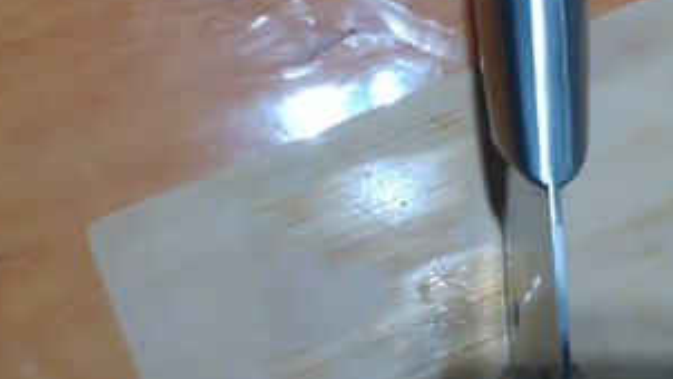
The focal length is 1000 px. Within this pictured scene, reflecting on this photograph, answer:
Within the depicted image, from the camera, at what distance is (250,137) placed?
29.6 cm

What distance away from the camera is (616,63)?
0.894ft

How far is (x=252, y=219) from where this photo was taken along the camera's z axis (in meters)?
0.28

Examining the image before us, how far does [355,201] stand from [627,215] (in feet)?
0.24

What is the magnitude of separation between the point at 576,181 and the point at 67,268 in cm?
14.8

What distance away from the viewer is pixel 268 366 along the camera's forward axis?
0.28 meters

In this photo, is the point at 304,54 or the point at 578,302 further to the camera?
the point at 304,54

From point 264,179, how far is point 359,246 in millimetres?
32

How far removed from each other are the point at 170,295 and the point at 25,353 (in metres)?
0.05

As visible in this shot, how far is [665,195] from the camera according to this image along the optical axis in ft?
0.88

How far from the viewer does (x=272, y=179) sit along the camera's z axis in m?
0.28

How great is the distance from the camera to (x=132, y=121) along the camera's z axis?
0.30 meters

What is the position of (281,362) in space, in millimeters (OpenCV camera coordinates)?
(-15, 47, 275)

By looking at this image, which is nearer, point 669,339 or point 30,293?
point 669,339

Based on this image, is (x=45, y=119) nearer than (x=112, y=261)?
No

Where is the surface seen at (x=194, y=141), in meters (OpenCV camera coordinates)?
(-0.042, -0.014, 0.298)

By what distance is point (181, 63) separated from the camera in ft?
0.98

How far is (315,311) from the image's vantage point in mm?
275

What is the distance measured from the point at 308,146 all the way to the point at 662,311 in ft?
0.34

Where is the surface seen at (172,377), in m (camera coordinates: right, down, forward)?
(-0.044, 0.051, 0.276)

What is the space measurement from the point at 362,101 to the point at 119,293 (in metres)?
0.09
